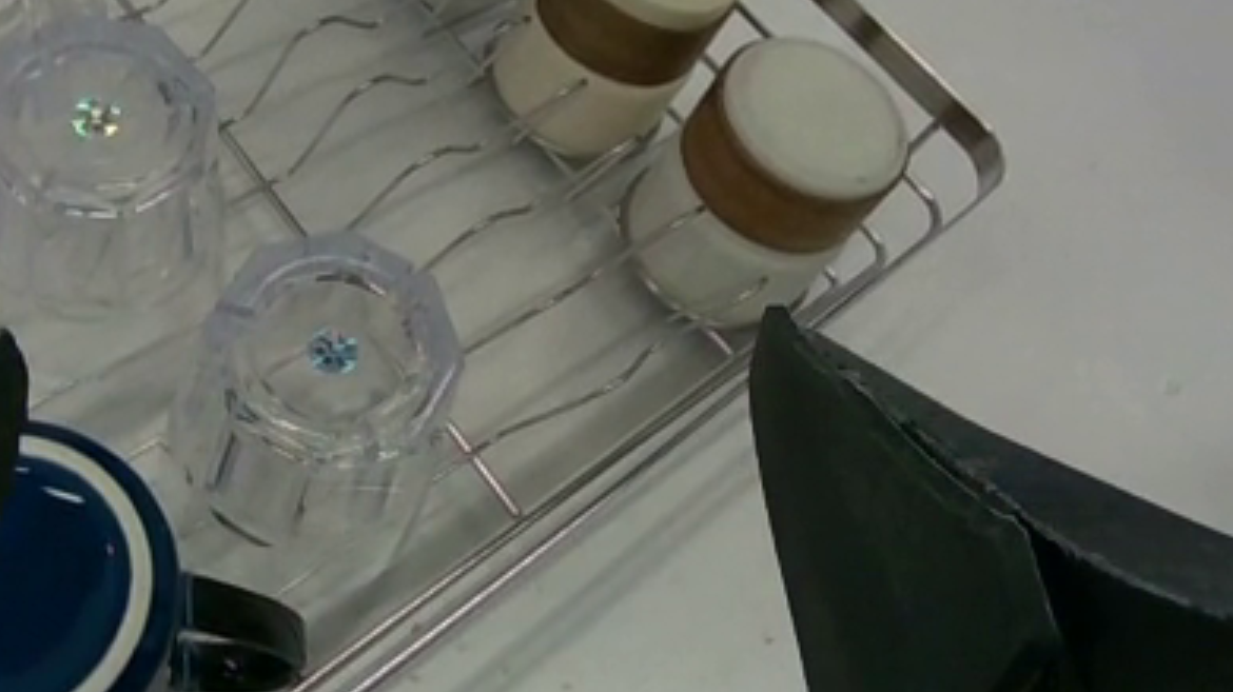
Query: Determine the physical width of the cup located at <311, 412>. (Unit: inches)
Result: Approximately 2.6 inches.
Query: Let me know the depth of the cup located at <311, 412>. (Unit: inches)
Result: Somewhere near 12.0 inches.
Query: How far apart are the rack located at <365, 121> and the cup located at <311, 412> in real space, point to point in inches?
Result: I get 8.1 inches.
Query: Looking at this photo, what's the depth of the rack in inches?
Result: The depth is 19.5 inches.
